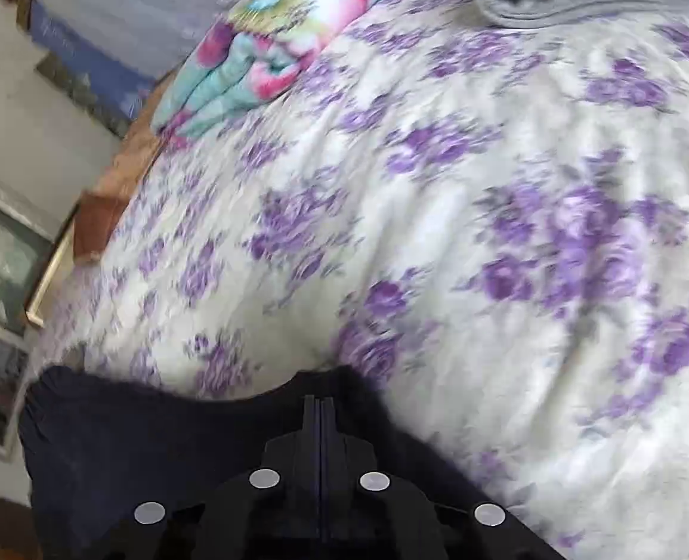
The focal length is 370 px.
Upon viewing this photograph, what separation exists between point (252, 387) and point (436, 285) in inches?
4.05

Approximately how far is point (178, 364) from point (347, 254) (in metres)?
0.130

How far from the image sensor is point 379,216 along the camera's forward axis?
18.3cm

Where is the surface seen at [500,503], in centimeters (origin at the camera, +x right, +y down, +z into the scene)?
(4.6, 6.3, 8.4)

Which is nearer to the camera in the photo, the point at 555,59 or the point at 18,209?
the point at 555,59

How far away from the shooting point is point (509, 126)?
156 millimetres

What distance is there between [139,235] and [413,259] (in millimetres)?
436

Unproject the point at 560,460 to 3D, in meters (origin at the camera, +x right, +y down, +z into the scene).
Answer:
(0.062, 0.048, 0.081)

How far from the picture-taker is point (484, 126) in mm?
168

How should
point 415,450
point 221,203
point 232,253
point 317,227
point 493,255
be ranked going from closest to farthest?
point 415,450 < point 493,255 < point 317,227 < point 232,253 < point 221,203

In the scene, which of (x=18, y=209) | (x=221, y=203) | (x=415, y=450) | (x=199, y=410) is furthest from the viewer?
(x=18, y=209)

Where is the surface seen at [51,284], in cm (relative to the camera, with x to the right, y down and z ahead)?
(-124.7, -1.3, 120.6)

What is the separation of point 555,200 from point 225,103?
0.437m

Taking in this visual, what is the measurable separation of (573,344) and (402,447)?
6.2 cm

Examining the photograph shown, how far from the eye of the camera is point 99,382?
0.660 feet

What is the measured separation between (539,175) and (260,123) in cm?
29.3

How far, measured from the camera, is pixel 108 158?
1.391 metres

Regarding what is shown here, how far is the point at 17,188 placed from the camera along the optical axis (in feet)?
3.619

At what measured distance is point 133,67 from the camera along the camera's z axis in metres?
0.860

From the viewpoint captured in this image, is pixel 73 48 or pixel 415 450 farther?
pixel 73 48

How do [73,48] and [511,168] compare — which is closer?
[511,168]

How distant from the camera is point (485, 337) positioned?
117 mm

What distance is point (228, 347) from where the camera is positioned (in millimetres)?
203
